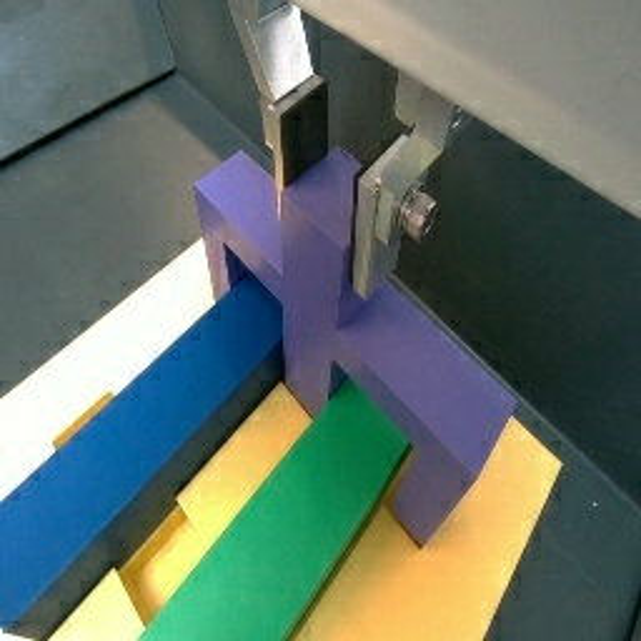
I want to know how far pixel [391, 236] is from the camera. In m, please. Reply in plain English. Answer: Approximately 0.118m.
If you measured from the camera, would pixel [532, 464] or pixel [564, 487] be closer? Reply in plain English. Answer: Pixel [532, 464], by the look of it.
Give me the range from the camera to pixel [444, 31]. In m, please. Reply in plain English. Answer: Depth: 0.067m.
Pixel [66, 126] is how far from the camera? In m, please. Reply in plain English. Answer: Around 0.394m.
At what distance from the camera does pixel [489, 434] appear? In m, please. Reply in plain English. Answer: Its depth is about 0.139m.
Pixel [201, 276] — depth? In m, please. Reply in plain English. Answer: Roughly 0.251m from the viewpoint.
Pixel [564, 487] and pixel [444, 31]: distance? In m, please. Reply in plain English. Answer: Around 0.265m.
